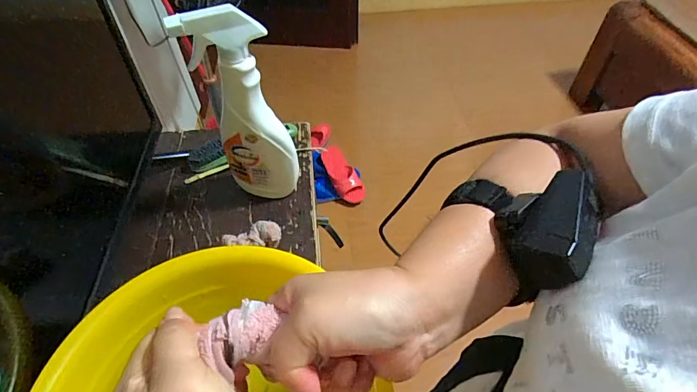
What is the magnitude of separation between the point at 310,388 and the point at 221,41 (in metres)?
0.335

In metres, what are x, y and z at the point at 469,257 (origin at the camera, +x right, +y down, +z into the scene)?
(0.068, 0.034, 0.236)

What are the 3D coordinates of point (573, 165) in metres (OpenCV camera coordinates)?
(0.140, -0.019, 0.258)

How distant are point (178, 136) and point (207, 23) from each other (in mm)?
313

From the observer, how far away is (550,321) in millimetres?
221

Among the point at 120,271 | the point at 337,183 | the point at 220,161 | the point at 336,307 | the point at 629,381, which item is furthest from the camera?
the point at 337,183

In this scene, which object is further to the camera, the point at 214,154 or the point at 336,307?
the point at 214,154

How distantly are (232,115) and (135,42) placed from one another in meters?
0.994

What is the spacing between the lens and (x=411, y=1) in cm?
227.8

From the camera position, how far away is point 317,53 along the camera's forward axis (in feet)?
7.069

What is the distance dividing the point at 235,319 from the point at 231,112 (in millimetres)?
307

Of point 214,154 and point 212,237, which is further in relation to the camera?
point 214,154

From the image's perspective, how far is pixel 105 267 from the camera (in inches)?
20.49

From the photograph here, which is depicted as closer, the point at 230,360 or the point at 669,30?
the point at 230,360

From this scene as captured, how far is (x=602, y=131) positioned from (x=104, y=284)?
549mm

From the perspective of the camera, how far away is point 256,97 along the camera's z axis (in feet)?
1.507

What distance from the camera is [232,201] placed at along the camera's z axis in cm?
57.6

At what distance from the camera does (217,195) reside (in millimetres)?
585

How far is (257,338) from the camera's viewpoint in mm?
228

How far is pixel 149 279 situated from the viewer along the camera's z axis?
395mm

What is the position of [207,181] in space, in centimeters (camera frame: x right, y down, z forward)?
(-20.6, -2.1, 59.3)

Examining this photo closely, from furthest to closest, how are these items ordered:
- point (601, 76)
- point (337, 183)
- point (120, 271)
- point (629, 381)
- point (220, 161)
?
1. point (601, 76)
2. point (337, 183)
3. point (220, 161)
4. point (120, 271)
5. point (629, 381)

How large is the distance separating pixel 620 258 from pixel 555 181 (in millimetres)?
61
